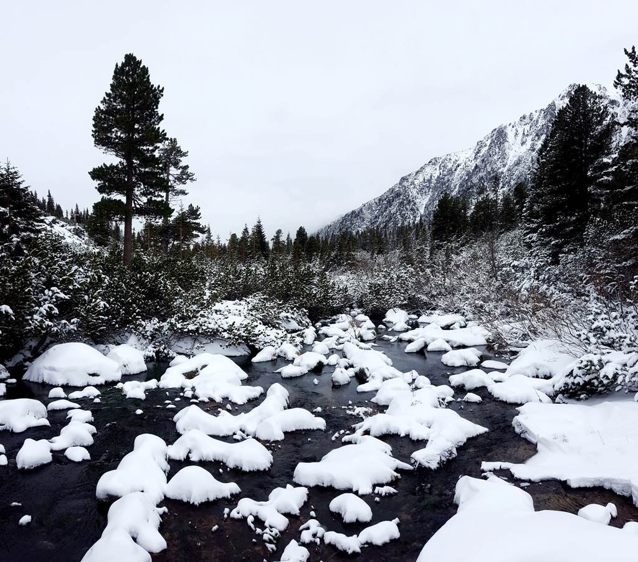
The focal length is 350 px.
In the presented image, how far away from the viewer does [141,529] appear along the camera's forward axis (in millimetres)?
5879

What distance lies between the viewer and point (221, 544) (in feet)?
19.7

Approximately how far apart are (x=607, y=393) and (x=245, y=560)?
10943 mm

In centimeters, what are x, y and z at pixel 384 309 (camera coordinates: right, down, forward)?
(650, 283, 3447)

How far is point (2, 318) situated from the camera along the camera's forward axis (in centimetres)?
1282

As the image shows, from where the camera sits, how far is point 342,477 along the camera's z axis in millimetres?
7559

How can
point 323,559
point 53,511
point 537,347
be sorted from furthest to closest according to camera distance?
point 537,347 > point 53,511 > point 323,559

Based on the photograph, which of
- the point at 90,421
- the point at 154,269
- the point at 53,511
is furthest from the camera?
the point at 154,269

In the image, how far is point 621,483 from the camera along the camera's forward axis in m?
6.69

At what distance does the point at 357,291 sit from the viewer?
3566cm

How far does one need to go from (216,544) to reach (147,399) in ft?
25.5

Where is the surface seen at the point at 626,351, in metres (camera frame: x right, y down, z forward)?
(9.78, 2.24, 11.09)

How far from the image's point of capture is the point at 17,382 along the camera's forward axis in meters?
13.4

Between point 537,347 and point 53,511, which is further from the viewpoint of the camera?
point 537,347

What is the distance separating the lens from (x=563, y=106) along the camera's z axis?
2469cm

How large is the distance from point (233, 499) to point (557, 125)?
2864cm

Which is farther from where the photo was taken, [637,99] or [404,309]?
[404,309]

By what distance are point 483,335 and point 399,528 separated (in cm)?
1754

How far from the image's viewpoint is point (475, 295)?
2692cm

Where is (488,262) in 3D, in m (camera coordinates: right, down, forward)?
(15.96, -1.76, 32.78)

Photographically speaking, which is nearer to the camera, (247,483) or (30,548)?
(30,548)

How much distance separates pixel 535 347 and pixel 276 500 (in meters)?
13.7

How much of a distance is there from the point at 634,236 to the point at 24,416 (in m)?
24.6
